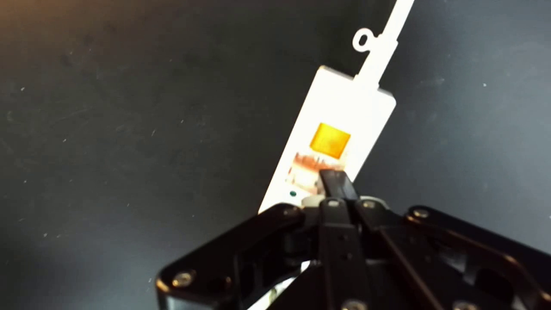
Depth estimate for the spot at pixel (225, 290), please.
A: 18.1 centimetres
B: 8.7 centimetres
B
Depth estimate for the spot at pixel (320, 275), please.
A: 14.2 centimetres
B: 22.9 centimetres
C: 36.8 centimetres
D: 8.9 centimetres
D
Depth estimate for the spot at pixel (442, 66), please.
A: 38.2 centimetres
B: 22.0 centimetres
B
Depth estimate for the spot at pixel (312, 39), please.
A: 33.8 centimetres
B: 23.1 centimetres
B
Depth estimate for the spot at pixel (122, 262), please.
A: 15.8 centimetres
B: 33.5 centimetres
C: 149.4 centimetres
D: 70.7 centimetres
B
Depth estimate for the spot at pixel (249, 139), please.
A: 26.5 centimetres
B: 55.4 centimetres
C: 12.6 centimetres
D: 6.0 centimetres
A
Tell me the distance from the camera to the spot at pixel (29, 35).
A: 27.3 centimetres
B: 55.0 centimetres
A
